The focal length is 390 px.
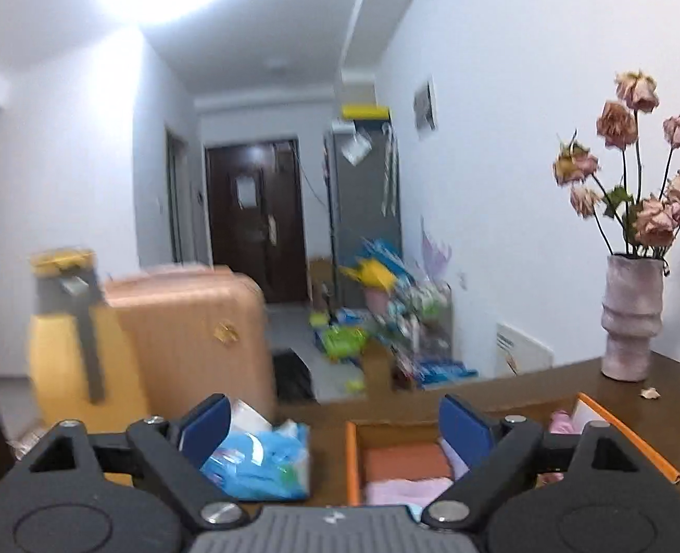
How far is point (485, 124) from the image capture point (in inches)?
61.11

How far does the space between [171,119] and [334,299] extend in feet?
7.753

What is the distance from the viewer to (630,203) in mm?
510

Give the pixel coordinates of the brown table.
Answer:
(677, 456)

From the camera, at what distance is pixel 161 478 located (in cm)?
6.5

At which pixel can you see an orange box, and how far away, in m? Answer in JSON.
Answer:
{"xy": [352, 456], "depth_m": 0.376}

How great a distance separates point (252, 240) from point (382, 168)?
2.221 m

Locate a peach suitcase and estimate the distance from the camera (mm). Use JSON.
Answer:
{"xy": [193, 336], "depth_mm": 485}

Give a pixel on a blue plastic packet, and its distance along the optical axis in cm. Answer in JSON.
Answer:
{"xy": [261, 459], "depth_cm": 40.4}

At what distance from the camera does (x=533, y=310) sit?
1328mm

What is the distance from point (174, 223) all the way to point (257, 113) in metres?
1.900

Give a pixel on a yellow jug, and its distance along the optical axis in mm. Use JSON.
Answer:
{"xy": [73, 342], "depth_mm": 318}

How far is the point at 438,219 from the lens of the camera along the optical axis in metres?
2.298

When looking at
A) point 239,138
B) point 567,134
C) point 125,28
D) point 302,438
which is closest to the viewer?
point 302,438

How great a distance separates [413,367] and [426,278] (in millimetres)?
676

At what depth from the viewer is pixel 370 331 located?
282.8 centimetres

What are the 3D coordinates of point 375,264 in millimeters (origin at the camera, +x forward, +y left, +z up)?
(2836, -260, 88)

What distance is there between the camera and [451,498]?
0.061m

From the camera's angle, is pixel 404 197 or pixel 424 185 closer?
pixel 424 185

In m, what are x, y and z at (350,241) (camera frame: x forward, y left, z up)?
(3.125, -0.085, 0.281)

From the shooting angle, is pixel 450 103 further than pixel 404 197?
No

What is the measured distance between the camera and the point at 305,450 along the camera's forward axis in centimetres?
42.4
